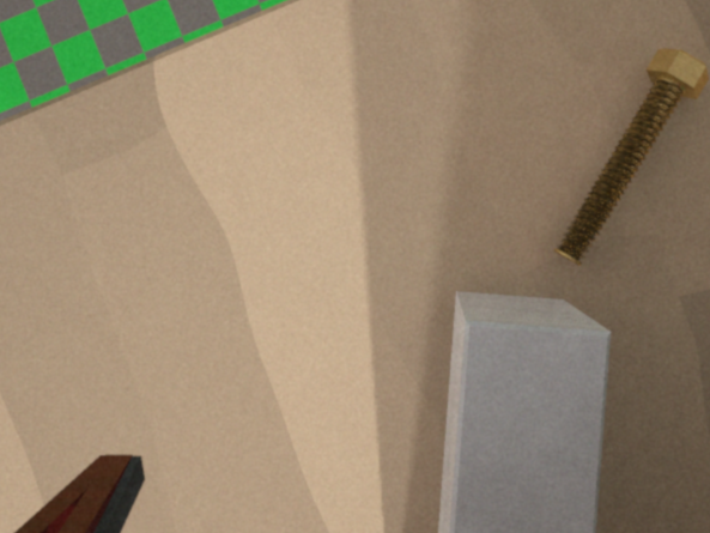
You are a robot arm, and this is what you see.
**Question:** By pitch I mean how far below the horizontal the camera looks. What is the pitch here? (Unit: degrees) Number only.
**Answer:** 82

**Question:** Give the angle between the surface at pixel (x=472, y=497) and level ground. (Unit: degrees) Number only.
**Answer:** 0

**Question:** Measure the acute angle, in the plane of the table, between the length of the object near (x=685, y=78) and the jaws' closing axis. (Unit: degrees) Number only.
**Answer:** 59

